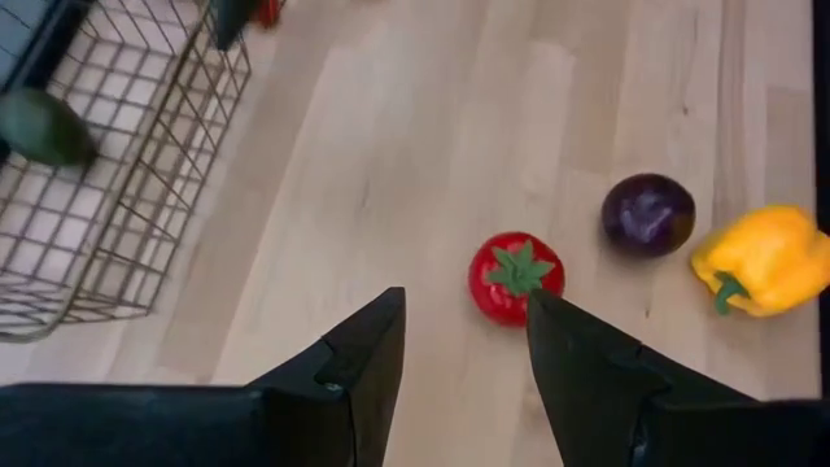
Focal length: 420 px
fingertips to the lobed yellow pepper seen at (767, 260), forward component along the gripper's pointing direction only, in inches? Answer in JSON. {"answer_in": 7}
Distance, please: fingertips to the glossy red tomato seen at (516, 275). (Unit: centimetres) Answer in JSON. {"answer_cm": 18}
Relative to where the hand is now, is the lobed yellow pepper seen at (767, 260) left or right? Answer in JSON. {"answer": "right"}
